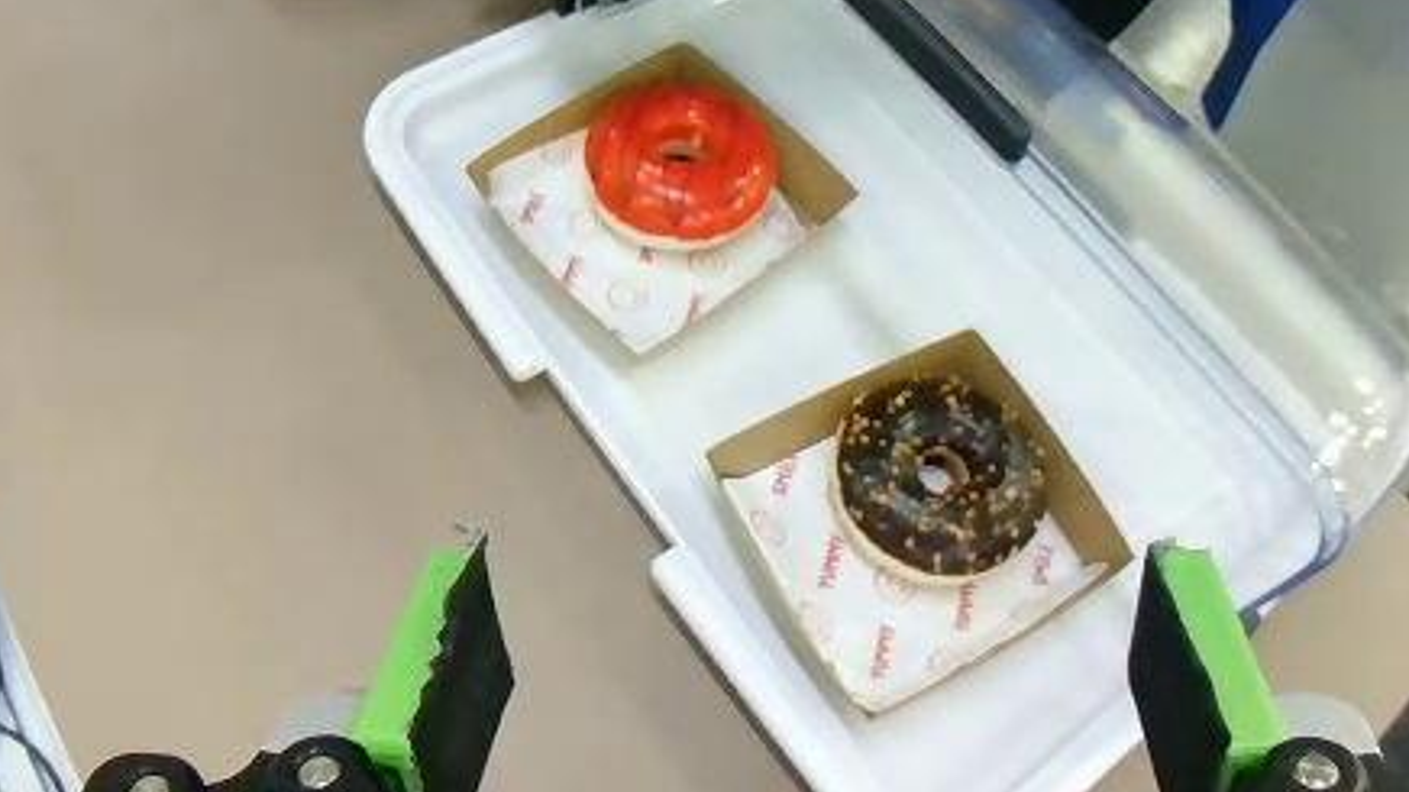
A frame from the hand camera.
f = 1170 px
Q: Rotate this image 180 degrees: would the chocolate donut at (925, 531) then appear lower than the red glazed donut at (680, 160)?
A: No
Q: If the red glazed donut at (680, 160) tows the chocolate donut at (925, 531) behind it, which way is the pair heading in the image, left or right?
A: Left
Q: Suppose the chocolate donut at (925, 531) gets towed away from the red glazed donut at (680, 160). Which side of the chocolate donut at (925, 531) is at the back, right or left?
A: Left
